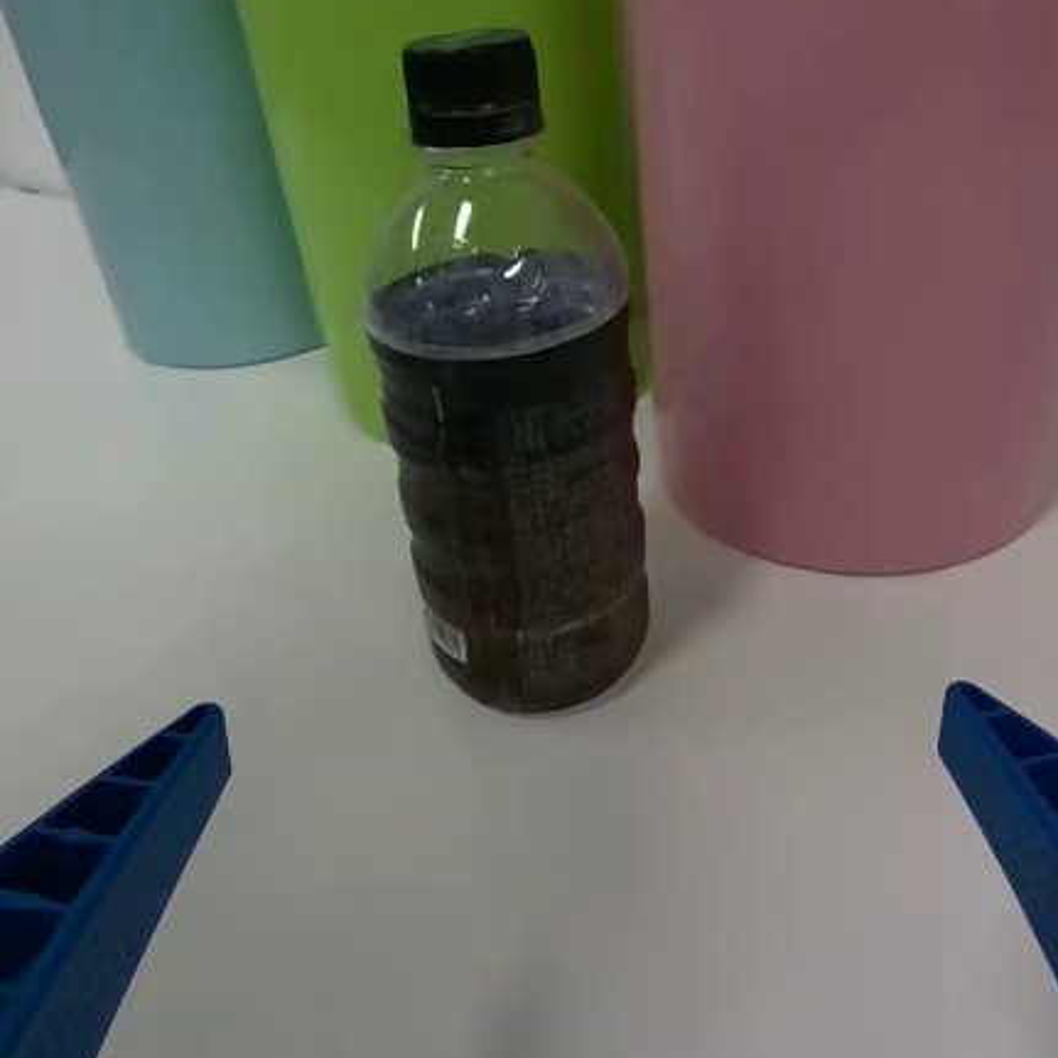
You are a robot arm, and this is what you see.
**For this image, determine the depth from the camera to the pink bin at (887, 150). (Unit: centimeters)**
25.1 centimeters

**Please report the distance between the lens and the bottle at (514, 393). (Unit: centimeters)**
22.8 centimeters

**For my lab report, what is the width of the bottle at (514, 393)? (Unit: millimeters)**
63 millimeters

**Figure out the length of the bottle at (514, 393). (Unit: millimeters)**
183 millimeters

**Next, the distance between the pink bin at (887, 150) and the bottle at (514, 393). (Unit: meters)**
0.118 meters

